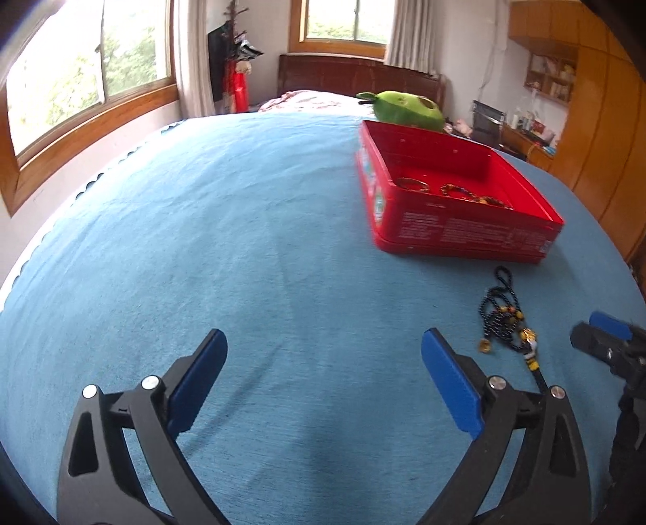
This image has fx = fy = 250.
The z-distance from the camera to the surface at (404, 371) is 15.2 centimetres.
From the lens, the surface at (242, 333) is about 16.4 centimetres away.
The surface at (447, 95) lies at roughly 206.7 centimetres from the camera.
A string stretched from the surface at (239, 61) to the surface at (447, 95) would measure 221.0 centimetres.
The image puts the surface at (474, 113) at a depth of 171.4 centimetres.
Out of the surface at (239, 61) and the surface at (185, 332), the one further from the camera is the surface at (239, 61).
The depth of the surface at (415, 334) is 17.3 centimetres.
